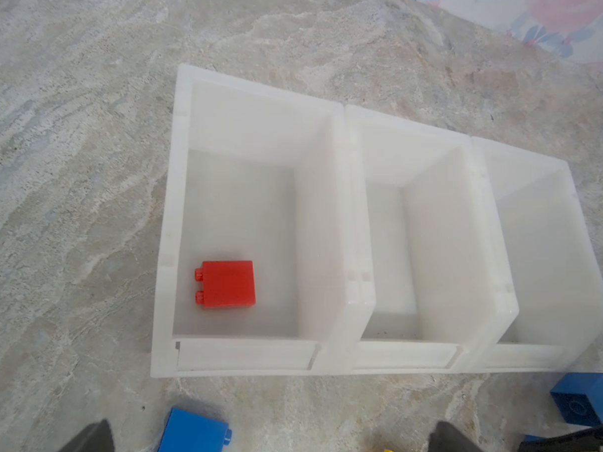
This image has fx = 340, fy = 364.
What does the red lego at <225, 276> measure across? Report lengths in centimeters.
3.7 cm
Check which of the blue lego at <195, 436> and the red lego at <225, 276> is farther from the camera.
the red lego
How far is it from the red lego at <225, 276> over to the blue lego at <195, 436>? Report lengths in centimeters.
9.8 cm
